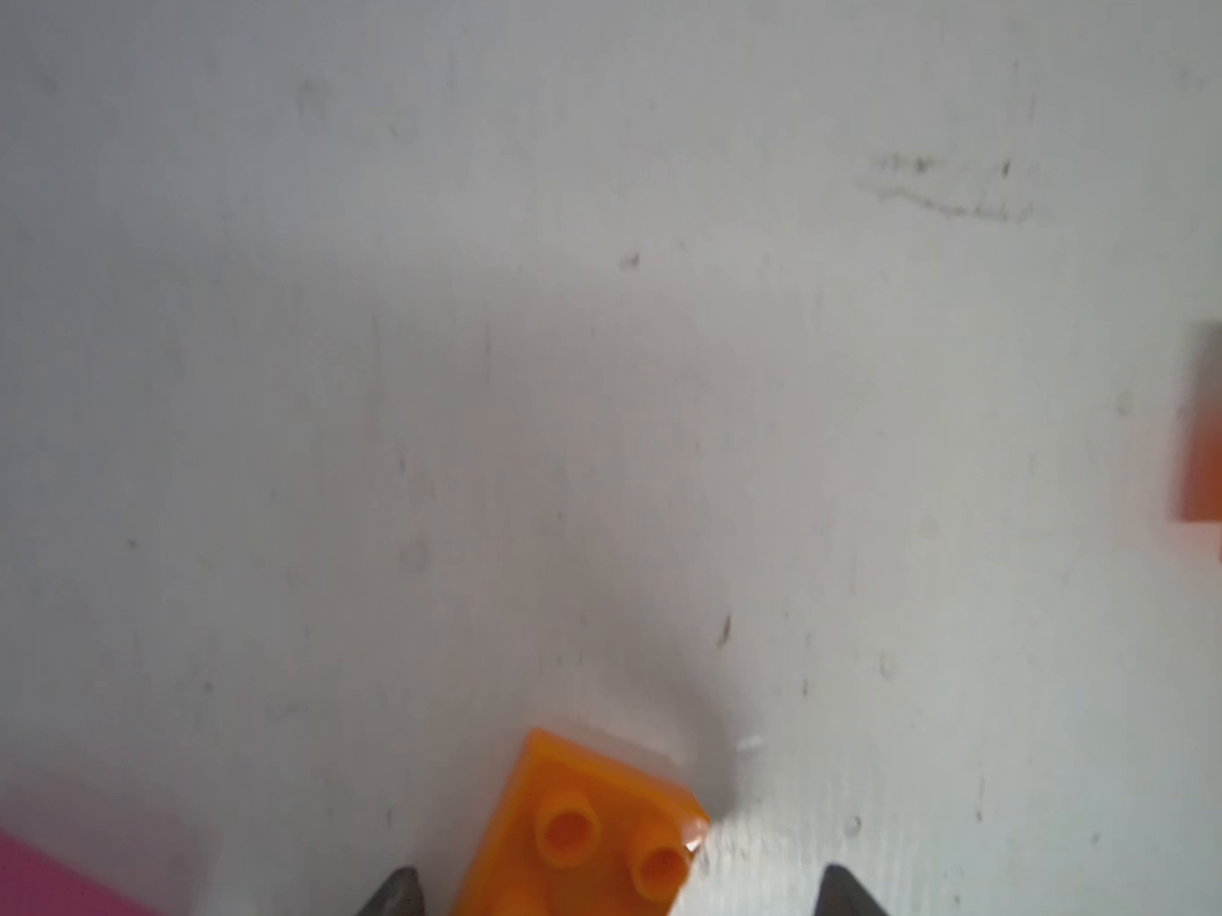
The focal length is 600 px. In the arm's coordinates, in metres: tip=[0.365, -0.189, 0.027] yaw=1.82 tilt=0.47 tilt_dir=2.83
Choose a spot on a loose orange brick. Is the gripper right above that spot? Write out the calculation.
Loose orange brick: at (571, 895)
Where the gripper would land: (583, 875)
Offset right in the image ≈ -0.003 m
Offset up in the image ≈ 0.001 m
Image right, in the arm's axes = (cos(yaw), sin(yaw)) = (cos(1.82), sin(1.82)) = (-0.247, 0.969)
Image up, in the arm's axes = (-sin(yaw), cos(yaw)) = (-0.969, -0.247)
Move = offset right × image right + offset up × image up = -0.003 × (-0.247, 0.969) + 0.001 × (-0.969, -0.247) = (0.000, -0.003) m
Goal = tip + move = (0.365, -0.189) + (0.000, -0.003) = (0.365, -0.192) m
Length of the move = √(0.000² + (-0.003)²) = 0.003 m
Lined up (within 0.02 m)? 0.003 < 0.02, so yes
